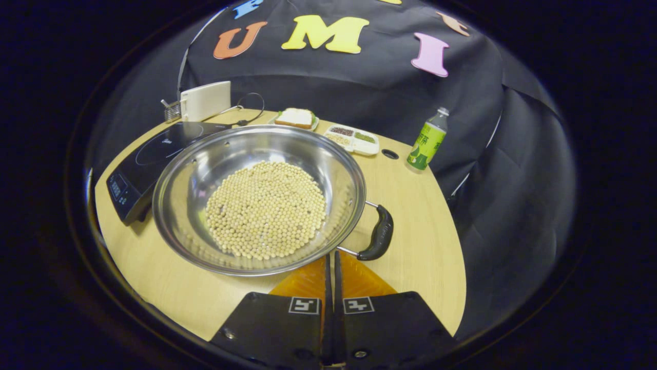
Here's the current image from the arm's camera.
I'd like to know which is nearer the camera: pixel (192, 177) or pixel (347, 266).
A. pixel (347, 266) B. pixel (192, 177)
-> A. pixel (347, 266)
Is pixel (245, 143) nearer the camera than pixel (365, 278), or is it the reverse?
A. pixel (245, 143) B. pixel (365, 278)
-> B. pixel (365, 278)
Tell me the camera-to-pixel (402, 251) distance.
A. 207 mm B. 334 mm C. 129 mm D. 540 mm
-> A. 207 mm
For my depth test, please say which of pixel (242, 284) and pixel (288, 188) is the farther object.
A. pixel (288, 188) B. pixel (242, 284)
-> A. pixel (288, 188)
